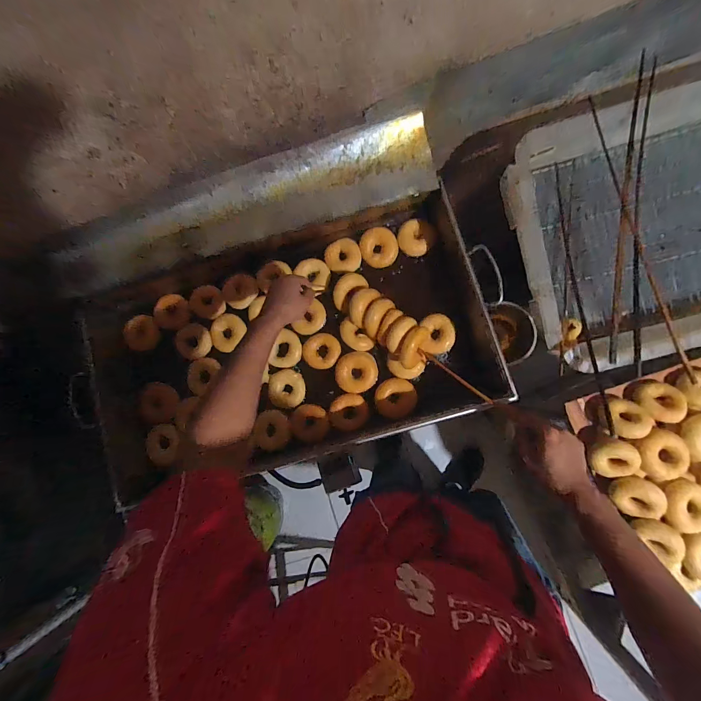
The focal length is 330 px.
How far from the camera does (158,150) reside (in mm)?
554

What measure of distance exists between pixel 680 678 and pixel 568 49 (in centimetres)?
93.2

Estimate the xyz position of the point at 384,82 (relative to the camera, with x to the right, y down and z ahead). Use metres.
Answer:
(0.058, -0.454, 0.558)

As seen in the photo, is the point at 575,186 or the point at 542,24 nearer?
the point at 542,24

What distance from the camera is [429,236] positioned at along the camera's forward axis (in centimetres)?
74.3

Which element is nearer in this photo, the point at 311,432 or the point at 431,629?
the point at 431,629

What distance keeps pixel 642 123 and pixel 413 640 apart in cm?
88.9

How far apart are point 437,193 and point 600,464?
0.65 metres

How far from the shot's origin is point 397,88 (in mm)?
579

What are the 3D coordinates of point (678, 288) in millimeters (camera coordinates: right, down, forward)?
(713, -136, 716)

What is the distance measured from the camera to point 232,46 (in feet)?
1.45

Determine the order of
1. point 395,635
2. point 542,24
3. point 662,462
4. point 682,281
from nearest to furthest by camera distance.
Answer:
point 395,635
point 542,24
point 662,462
point 682,281

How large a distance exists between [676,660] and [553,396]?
3.047 ft

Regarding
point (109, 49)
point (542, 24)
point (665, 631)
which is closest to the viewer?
point (665, 631)

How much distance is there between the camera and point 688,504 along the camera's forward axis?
62.7 centimetres

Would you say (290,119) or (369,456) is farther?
(369,456)

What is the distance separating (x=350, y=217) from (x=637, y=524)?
2.865 ft

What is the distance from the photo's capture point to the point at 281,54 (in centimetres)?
46.1

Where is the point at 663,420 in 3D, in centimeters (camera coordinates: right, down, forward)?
(64.6, 14.5, 68.1)

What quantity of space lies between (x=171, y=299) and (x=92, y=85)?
0.43 meters

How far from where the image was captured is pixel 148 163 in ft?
1.86

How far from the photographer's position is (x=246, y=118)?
54.7 cm

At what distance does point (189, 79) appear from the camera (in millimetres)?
465
